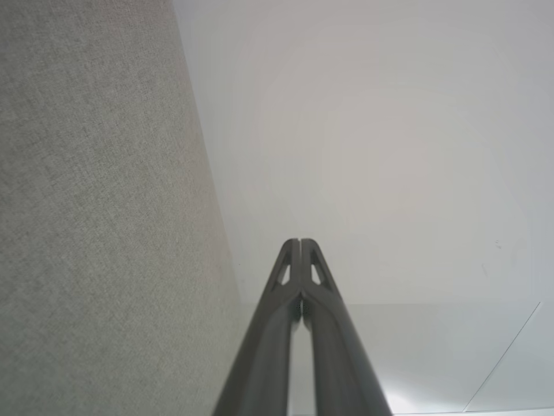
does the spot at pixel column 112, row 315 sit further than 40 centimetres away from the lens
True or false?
false
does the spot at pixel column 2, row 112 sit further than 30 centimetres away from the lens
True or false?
false
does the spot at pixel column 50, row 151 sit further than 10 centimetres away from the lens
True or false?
true
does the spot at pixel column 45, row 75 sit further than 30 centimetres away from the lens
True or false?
false
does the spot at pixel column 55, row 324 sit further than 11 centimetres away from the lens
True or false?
true
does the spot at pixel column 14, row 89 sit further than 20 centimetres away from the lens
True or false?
false
